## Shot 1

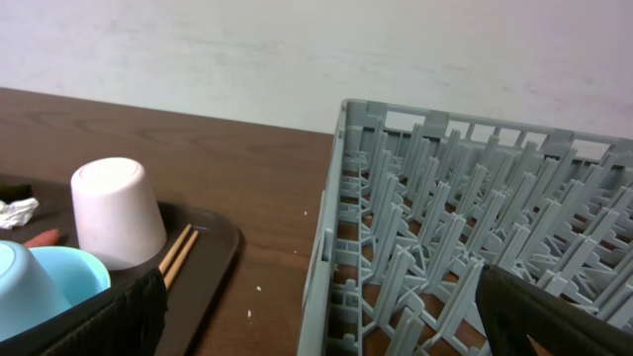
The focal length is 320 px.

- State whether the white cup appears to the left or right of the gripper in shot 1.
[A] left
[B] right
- A
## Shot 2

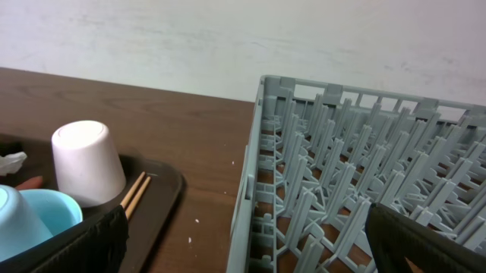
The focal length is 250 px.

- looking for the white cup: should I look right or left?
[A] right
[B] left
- B
